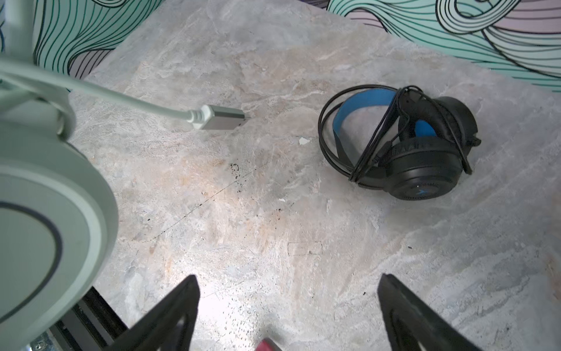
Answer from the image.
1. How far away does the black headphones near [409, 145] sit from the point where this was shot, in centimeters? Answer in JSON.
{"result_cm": 25.9}
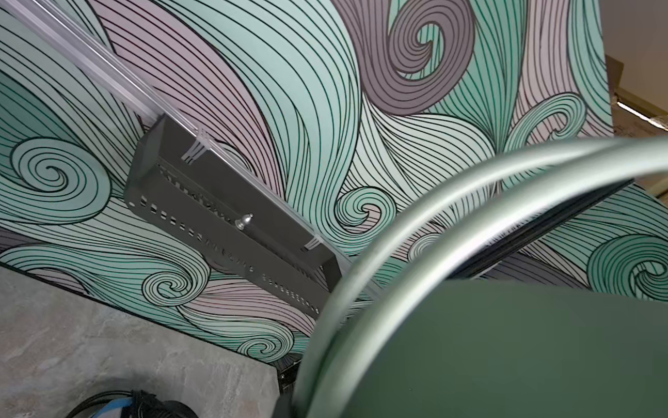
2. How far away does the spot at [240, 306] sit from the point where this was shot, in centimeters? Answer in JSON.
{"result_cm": 79.5}
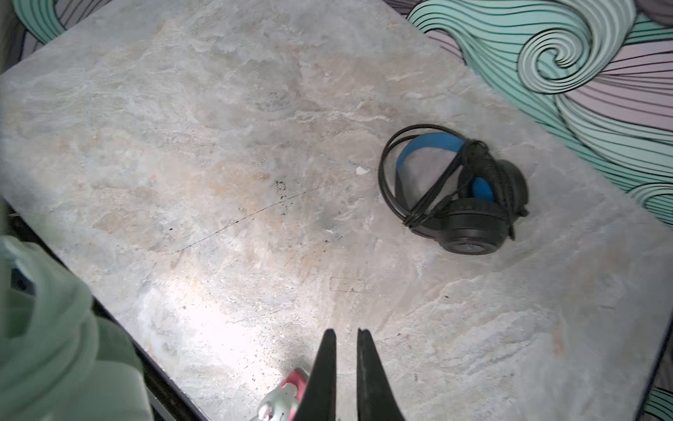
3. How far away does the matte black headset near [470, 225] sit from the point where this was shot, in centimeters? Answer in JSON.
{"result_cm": 31.3}
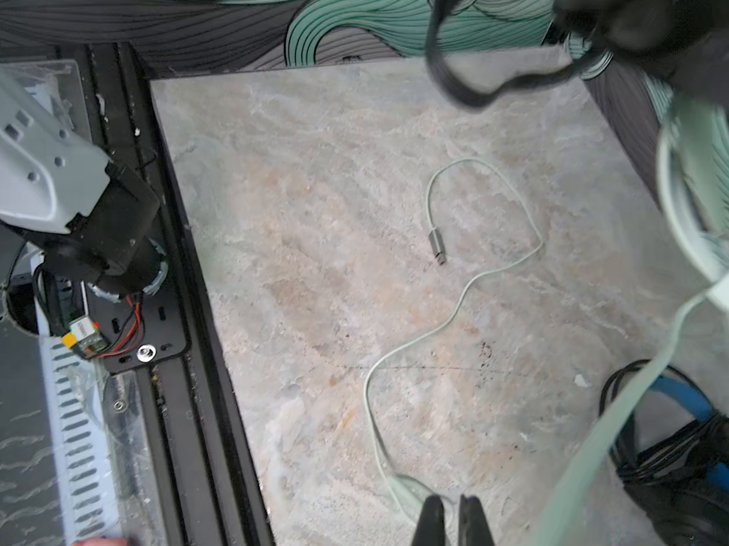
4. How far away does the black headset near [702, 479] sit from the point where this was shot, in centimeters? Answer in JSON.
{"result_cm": 35.4}
